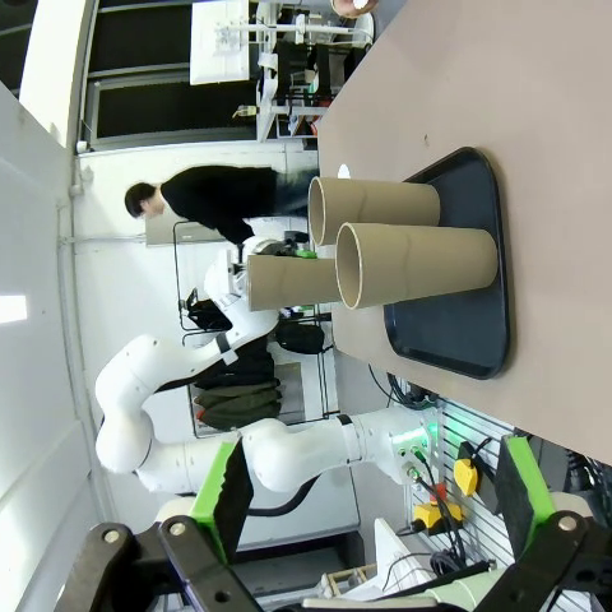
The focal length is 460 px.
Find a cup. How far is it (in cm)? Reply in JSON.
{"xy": [339, 200], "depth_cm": 54.2}
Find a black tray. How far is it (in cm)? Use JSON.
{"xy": [455, 332], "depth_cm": 58.5}
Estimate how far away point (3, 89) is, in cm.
207.2
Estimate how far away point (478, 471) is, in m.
0.798
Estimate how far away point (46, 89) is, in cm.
300.9
